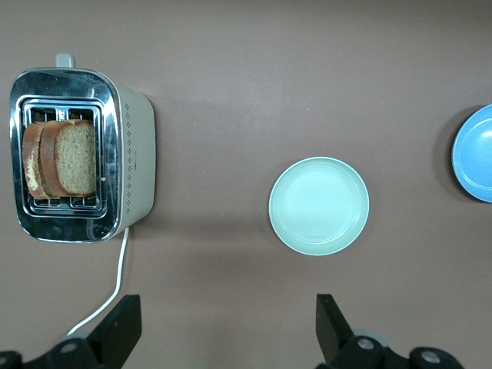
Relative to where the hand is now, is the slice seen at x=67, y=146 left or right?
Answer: left
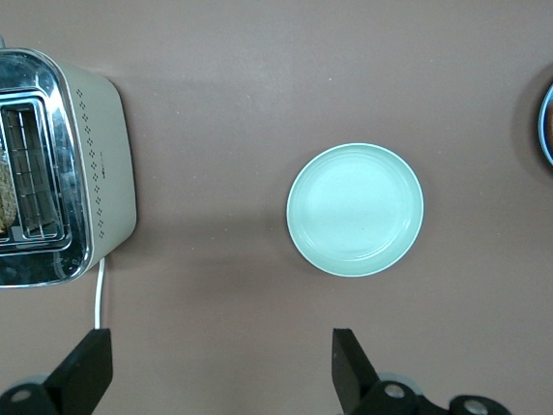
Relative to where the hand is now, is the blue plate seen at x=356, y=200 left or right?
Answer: right
